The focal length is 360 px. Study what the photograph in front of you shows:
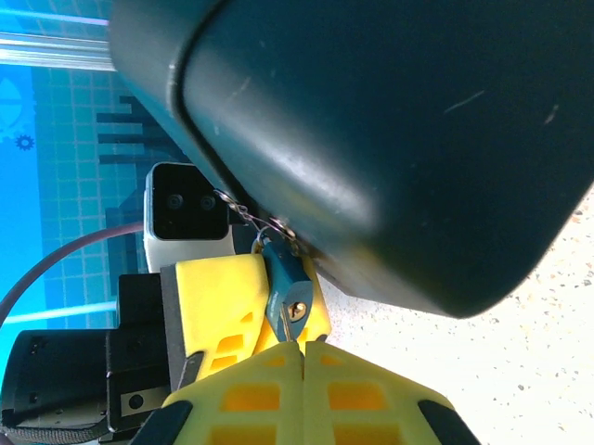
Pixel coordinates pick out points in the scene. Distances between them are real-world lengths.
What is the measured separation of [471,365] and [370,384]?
197 millimetres

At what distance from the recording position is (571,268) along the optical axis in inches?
6.64

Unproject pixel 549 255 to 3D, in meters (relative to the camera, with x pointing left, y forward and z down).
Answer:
(-0.125, 0.178, 0.014)

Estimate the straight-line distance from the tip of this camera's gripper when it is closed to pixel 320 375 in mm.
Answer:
21

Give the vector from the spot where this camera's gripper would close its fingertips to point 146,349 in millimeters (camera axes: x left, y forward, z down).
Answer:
(71, 73, 22)

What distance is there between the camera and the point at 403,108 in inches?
1.86

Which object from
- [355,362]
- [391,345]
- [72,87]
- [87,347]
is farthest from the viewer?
[72,87]

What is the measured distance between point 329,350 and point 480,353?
0.182 m

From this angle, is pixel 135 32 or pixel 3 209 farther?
pixel 3 209

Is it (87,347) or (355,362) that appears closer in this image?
(355,362)

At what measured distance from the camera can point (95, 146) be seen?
0.724 meters

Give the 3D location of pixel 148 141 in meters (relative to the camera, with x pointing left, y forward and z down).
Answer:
(0.315, 0.757, -0.178)

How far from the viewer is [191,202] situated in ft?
0.650

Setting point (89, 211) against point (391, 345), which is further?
point (89, 211)

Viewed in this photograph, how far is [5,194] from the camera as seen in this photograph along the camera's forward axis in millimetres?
669

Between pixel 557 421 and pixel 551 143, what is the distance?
7.73 inches

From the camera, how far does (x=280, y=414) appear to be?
6.0 cm

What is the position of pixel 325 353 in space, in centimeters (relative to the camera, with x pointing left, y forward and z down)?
(-0.6, 8.3, 2.9)

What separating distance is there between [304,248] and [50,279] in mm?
738

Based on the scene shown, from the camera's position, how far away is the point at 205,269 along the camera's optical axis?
126 millimetres

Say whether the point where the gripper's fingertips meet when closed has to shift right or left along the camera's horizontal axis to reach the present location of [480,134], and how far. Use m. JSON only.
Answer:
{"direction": "right", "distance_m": 0.023}

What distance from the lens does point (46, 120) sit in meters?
0.700

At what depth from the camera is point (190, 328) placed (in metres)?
0.122

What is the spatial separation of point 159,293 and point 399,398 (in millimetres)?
141

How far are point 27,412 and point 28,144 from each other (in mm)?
669

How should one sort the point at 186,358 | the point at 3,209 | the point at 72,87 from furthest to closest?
the point at 72,87, the point at 3,209, the point at 186,358

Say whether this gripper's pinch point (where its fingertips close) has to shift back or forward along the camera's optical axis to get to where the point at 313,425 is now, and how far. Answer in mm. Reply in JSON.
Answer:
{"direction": "back", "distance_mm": 36}
